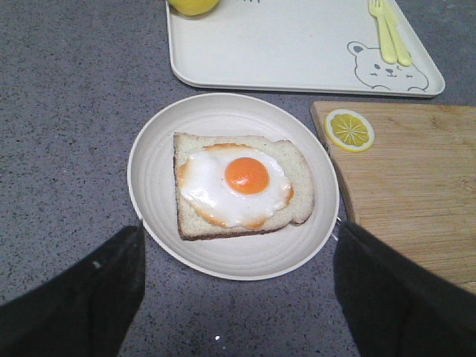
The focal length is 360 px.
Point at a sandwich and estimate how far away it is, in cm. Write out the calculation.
Position in the image: (239, 186)
Edges: (175, 187), (312, 177)
Size in the image = √((312 - 175)² + (187 - 177)²) = 137 px
Real size ≈ 13.5 cm
Depth = focal length × real size / size in the image = 360 × 13.5 / 137 = 35.5 cm
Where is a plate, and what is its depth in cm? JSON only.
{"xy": [157, 148], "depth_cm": 35.4}
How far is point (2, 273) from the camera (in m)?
0.274
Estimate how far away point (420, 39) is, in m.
0.582
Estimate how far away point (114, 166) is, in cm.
34.2
